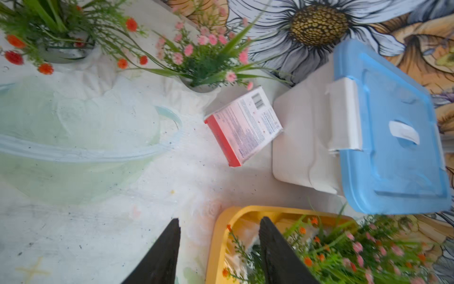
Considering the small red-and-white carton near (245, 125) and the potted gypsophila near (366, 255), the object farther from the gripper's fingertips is the potted gypsophila.
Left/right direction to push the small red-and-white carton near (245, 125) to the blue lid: right.
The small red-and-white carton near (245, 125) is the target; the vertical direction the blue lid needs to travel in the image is up.
